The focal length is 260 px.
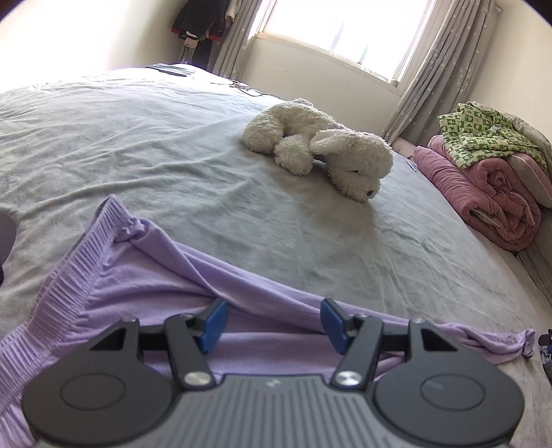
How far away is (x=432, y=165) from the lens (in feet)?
3.239

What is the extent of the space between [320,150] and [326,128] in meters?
0.081

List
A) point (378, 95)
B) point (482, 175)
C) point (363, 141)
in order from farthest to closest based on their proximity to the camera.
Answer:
point (378, 95) → point (482, 175) → point (363, 141)

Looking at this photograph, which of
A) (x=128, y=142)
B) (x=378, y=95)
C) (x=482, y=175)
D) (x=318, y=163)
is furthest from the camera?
(x=378, y=95)

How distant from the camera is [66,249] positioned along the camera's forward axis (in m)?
0.146

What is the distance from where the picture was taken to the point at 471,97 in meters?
1.586

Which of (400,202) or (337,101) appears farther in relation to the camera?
(337,101)

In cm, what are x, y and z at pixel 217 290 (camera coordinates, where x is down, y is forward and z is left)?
(3.1, 16.5, 3.6)

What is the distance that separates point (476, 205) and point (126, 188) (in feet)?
3.321

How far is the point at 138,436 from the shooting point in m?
0.037

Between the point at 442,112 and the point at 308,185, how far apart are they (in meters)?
2.330

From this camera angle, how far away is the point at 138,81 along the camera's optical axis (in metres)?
0.688

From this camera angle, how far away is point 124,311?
0.433 ft

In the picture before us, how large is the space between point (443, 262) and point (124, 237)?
464 mm

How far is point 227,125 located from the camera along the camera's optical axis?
0.488 meters

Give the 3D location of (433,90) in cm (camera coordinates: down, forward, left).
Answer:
(-135.1, 165.9, -142.9)

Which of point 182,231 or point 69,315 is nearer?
point 69,315

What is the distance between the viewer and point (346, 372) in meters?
0.062

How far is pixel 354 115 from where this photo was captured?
2.052m

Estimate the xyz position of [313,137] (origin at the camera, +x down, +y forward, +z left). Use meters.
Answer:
(-0.190, 0.432, -0.073)

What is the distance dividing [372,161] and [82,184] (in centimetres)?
40.8

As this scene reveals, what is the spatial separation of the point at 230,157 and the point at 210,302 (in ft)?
0.859

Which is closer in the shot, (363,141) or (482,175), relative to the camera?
(363,141)
